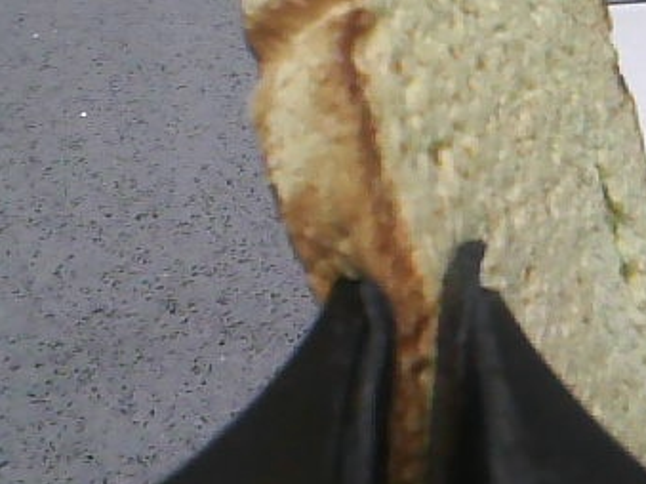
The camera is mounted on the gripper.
Is the surface at [387, 387] at less than 300 mm from the camera? Return a boolean.
Answer: True
Need to know if the surface at [18, 155] is further from the camera than the surface at [429, 202]. Return a boolean.
Answer: True
Is it more than 500 mm from the camera to the surface at [52, 399]? Return a boolean.
Answer: False
